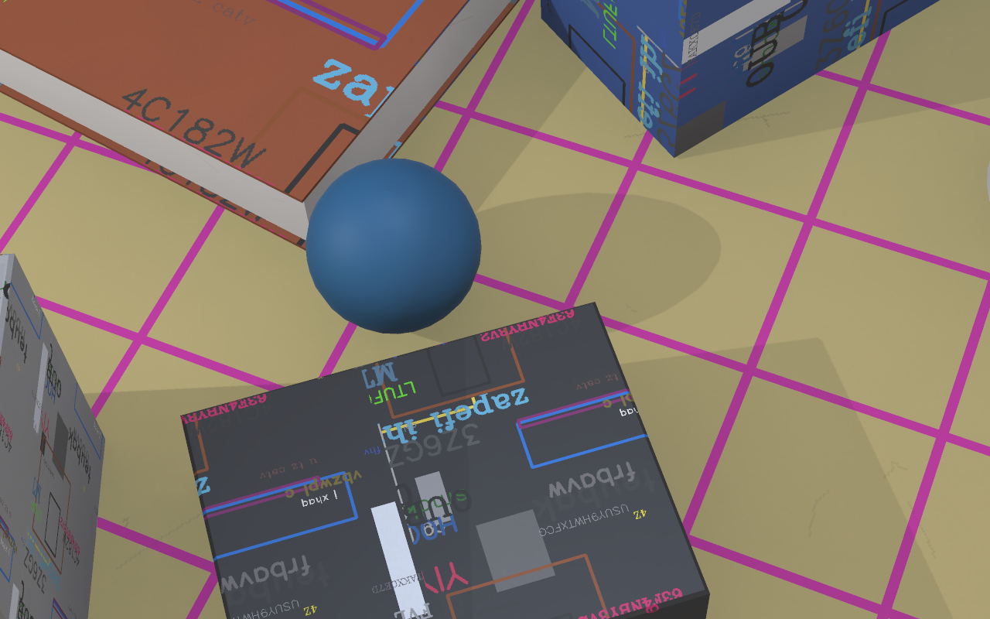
<question>the depth at the ball at <393, 245> in cm? Format: JSON</question>
<answer>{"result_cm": 37.2}</answer>
<question>In this photo, does the surface at <491, 366> lie less than 70 centimetres from the point the shot was taken from? Format: JSON</question>
<answer>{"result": true}</answer>
<question>What is the distance between the camera and the surface at <736, 66> in cm? Format: JSON</question>
<answer>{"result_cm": 41.1}</answer>
<question>The surface at <433, 599> and the surface at <424, 88>: which of them is farther from the lens? Format: JSON</question>
<answer>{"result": "surface at <424, 88>"}</answer>
<question>What is the Euclidean distance between the ball at <393, 245> and the surface at <424, 88> in cm? Format: JSON</question>
<answer>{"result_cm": 7.3}</answer>
<question>Need depth of the surface at <0, 329> from the camera. In cm, please. Format: JSON</question>
<answer>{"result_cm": 31.7}</answer>
<question>From the camera, how far is the surface at <640, 224> in cm? Format: JSON</question>
<answer>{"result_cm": 41.6}</answer>
<question>Range to the surface at <681, 347> in cm? Format: JSON</question>
<answer>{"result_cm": 39.7}</answer>
